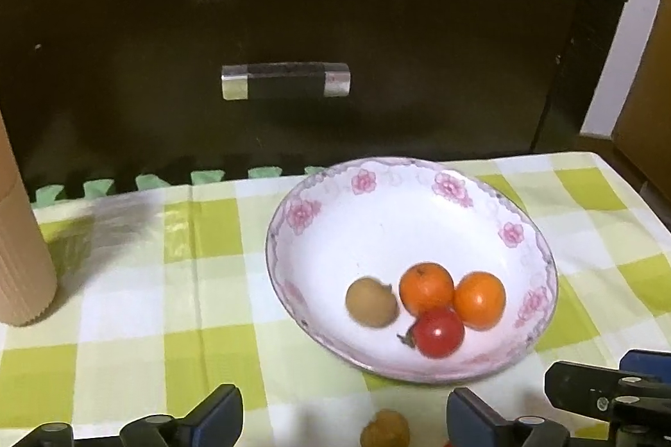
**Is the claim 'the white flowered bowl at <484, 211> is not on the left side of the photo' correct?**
Yes

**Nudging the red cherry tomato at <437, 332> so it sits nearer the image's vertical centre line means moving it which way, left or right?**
Left

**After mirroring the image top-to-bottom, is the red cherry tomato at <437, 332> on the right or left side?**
Right

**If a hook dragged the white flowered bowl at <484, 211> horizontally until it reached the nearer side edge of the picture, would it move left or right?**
Right

